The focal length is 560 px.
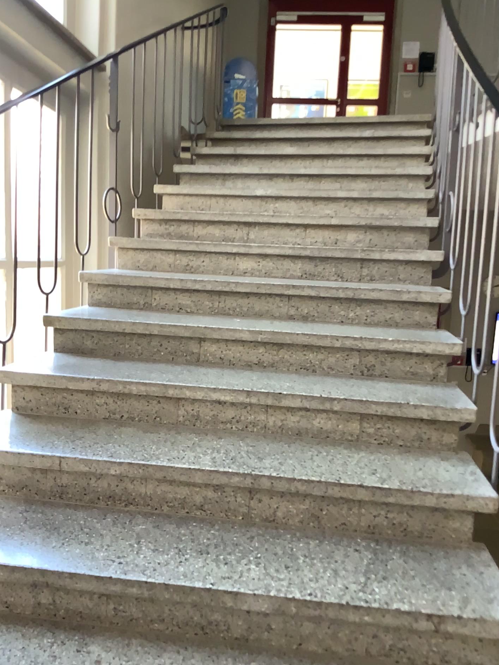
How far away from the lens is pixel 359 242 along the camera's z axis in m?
2.74

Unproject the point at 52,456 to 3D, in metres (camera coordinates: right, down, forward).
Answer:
(-0.58, 0.37, 1.66)

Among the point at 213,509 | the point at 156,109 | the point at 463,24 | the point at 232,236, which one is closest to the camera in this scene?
the point at 213,509

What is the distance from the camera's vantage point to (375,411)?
5.92 feet

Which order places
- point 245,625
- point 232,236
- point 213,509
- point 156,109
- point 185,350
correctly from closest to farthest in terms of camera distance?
point 245,625
point 213,509
point 185,350
point 232,236
point 156,109

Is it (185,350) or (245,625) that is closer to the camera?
(245,625)

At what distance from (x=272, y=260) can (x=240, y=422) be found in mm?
1064

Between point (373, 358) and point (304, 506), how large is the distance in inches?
27.9

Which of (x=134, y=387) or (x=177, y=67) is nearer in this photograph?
(x=134, y=387)

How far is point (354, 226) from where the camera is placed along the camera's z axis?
287 cm

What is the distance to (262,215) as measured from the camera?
3096mm

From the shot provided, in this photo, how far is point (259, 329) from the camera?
7.23 feet

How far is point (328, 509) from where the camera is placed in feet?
5.19

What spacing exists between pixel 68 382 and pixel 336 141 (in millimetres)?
2719

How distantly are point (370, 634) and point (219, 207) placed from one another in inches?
95.7

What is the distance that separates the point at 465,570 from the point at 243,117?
4065mm

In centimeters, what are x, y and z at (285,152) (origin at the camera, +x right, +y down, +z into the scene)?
(25, -123, 382)

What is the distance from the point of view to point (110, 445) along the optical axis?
173 centimetres

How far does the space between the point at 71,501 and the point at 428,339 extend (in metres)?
1.35

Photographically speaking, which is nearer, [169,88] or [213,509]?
[213,509]

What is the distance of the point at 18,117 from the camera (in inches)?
102

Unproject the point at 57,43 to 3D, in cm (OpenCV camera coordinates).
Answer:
(-93, -141, 270)

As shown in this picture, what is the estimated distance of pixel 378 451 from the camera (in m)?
1.79
